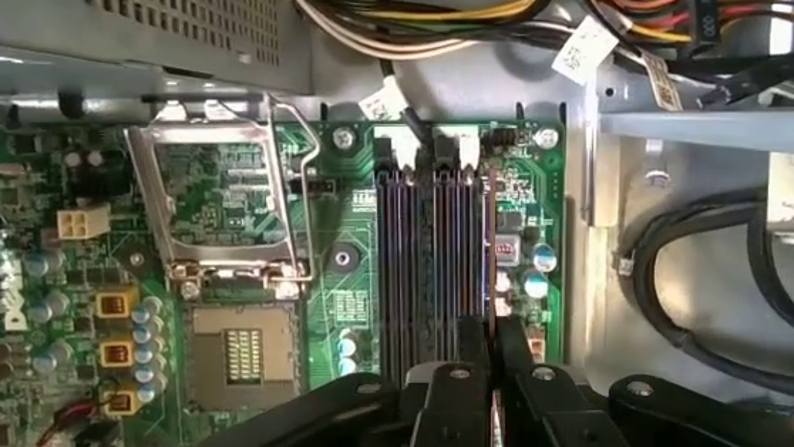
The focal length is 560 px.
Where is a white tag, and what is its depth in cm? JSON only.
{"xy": [589, 44], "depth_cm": 17.4}
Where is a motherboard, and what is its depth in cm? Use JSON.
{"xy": [195, 274], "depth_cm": 20.1}
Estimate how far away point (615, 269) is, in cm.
22.4
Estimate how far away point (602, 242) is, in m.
0.221
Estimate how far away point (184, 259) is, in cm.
19.9
